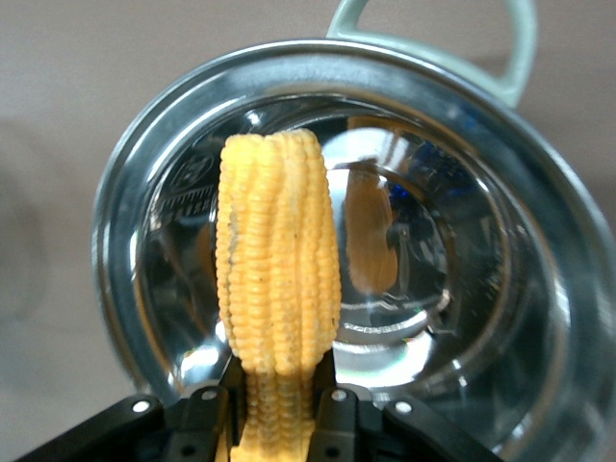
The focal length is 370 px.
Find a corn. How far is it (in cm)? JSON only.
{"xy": [276, 245], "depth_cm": 12.7}
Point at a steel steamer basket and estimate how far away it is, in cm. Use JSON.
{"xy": [493, 327], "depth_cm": 20.5}
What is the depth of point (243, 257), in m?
0.13
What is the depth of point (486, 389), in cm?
19.3
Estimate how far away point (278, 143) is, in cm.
12.5
